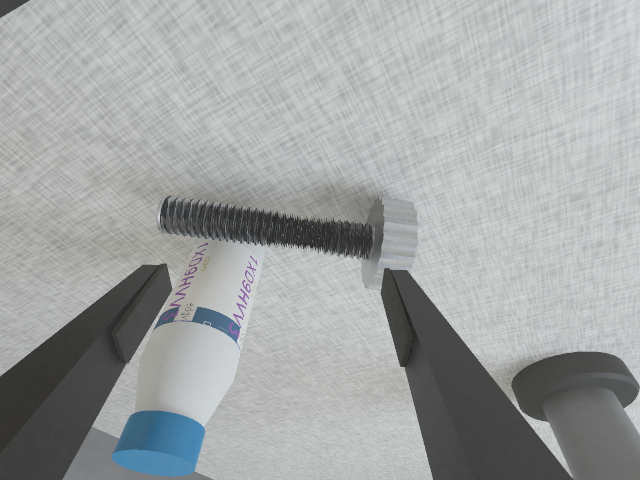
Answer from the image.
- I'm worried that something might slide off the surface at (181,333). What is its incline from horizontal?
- 90°
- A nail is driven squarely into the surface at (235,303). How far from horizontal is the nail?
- 0°
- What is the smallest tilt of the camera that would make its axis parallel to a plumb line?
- 41°
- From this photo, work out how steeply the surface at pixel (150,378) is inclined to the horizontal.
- 71°
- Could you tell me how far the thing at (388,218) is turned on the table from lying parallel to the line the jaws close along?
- 6°
